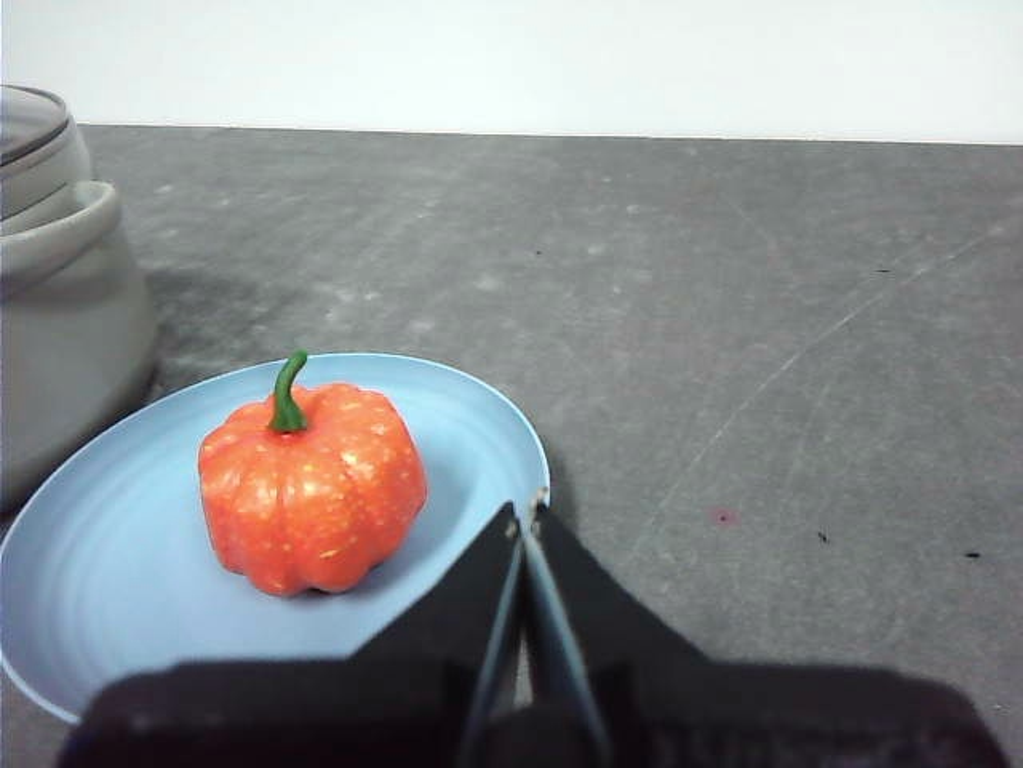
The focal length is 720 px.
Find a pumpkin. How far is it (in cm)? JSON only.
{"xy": [312, 488], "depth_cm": 23.8}
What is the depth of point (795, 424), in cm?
33.7
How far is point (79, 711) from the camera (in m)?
0.216
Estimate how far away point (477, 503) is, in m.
0.300
